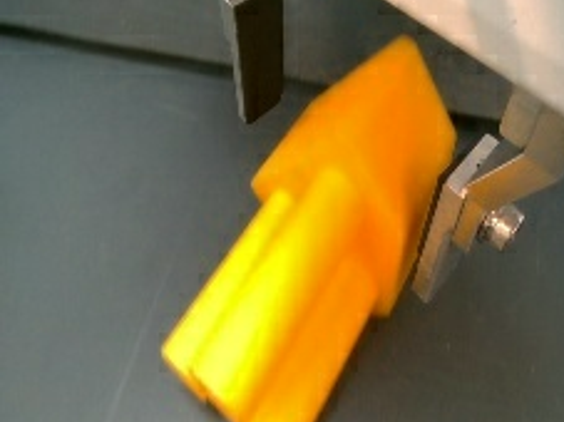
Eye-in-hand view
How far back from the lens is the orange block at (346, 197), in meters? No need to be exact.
0.11 m
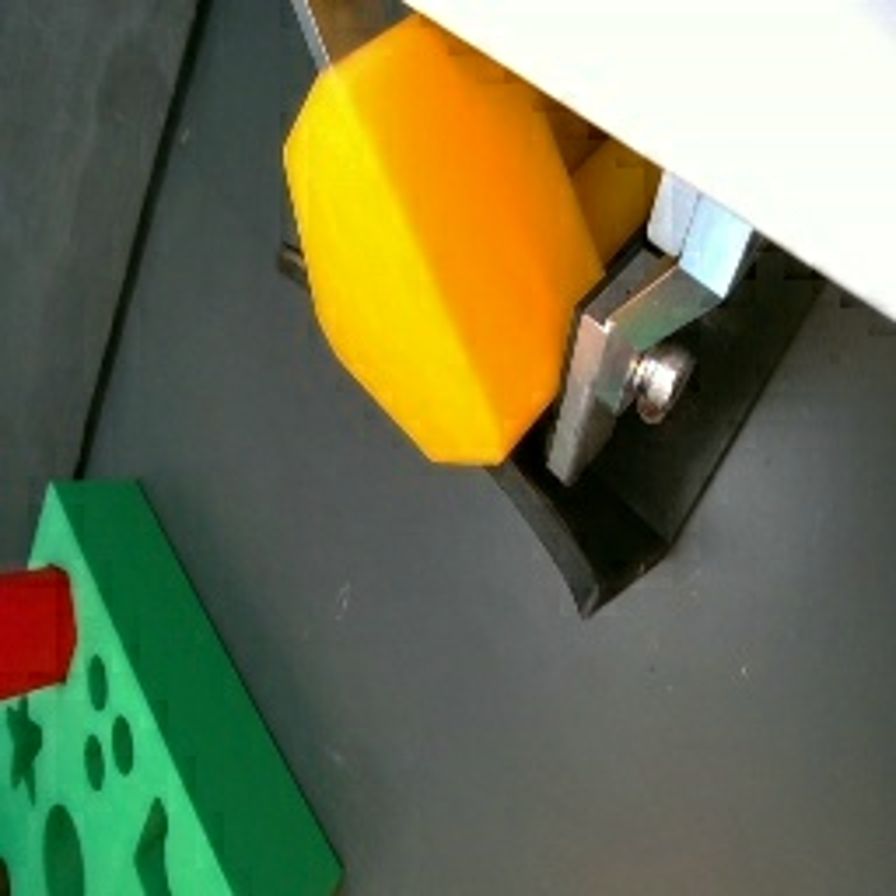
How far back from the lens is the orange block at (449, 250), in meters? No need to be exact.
0.11 m
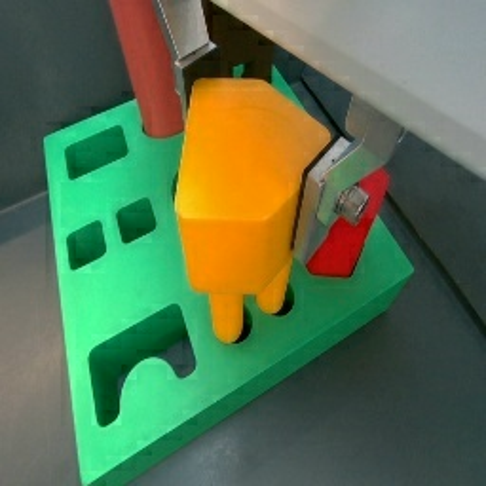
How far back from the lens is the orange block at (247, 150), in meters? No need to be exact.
0.12 m
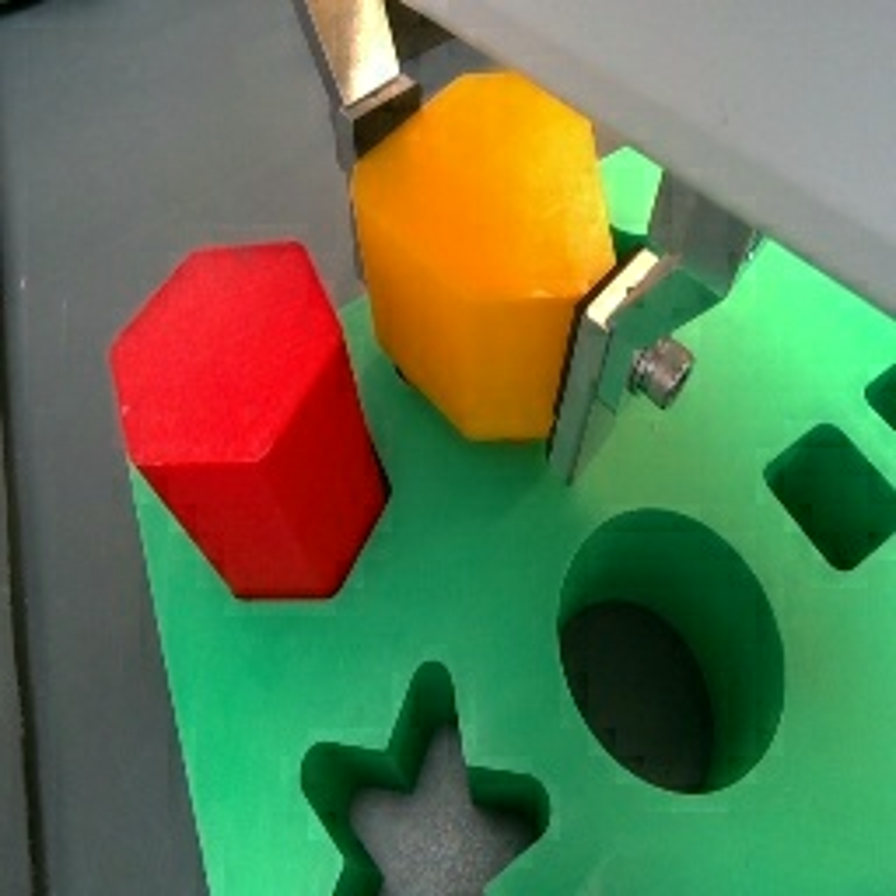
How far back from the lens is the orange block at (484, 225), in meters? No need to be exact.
0.12 m
